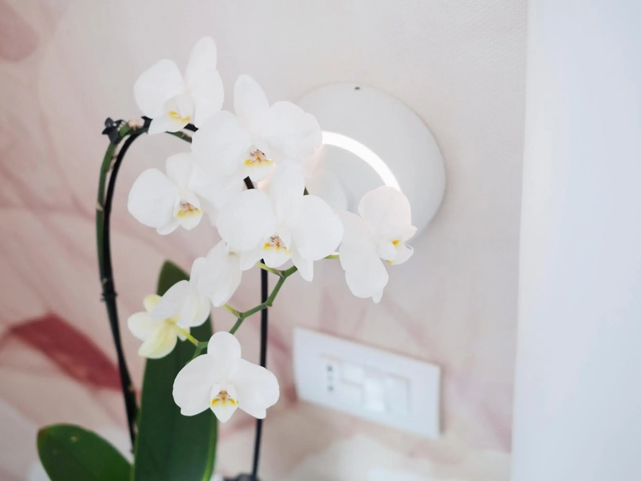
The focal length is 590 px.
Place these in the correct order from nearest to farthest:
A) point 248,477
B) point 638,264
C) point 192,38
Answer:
point 638,264 < point 192,38 < point 248,477

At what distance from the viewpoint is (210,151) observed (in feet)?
1.44

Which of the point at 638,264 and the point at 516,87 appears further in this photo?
the point at 516,87

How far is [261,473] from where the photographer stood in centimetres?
102

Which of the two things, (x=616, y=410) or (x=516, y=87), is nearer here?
(x=616, y=410)

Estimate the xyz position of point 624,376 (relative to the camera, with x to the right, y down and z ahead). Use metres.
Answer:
(0.19, 0.09, 0.38)

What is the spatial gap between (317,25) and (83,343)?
76cm

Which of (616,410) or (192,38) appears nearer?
(616,410)

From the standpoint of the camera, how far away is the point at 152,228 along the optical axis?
2.97 feet

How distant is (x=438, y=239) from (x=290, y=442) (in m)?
0.46

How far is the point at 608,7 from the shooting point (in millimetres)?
329

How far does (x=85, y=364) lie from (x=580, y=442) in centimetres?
95

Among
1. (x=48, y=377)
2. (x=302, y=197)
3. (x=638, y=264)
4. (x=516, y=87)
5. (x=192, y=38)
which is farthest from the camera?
(x=48, y=377)

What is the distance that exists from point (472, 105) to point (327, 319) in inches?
14.2

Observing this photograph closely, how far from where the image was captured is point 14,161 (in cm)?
95

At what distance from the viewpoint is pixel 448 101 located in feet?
2.01

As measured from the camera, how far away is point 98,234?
63 centimetres

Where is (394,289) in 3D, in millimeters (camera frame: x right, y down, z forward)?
(94, 61, 746)

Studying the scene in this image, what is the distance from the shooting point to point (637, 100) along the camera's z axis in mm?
328

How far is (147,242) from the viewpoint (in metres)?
0.92

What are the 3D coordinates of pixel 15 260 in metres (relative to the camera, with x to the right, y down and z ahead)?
(-0.56, 0.04, 1.07)

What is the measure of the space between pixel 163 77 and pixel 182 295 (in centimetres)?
19

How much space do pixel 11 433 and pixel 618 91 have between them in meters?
1.30
